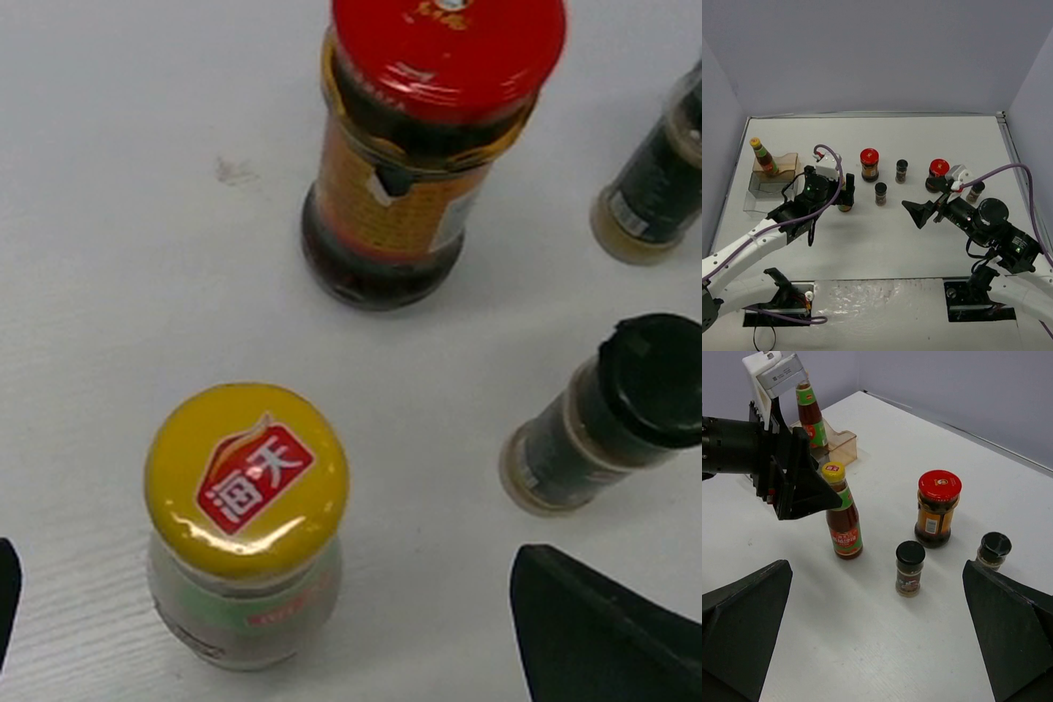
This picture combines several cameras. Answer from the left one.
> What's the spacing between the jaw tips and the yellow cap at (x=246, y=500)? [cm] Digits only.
2.4
